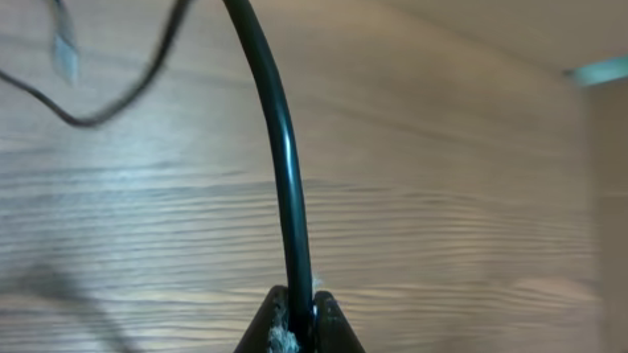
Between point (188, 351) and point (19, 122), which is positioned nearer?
point (19, 122)

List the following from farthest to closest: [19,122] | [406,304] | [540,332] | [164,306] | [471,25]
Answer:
[540,332]
[471,25]
[406,304]
[164,306]
[19,122]

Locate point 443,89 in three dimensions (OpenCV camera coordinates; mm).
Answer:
(188, -127, 623)

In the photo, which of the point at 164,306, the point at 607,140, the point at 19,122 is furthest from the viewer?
the point at 607,140

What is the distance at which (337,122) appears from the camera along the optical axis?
1.696 ft

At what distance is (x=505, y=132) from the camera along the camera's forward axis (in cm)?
69.1

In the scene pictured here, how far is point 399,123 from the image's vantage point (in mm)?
570

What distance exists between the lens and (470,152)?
0.639 metres

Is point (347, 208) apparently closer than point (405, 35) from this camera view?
Yes

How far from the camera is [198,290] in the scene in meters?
0.412

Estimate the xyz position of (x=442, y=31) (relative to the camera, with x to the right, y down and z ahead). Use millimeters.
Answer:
(191, -217, 634)

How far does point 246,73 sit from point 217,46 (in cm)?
4.1

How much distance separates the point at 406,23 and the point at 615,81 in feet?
1.561

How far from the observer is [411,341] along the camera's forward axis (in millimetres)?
545

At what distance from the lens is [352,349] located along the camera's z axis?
67mm

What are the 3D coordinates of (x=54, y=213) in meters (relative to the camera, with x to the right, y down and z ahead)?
(-0.216, 0.031, 0.354)

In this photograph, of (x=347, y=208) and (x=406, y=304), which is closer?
(x=347, y=208)

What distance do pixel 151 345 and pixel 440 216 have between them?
0.393 meters

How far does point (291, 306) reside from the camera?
0.277 ft

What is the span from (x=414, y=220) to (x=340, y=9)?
0.287 meters

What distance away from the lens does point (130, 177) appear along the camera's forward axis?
38.8 centimetres

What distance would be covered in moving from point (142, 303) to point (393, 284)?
0.295 meters

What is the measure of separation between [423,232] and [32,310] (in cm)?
43.8
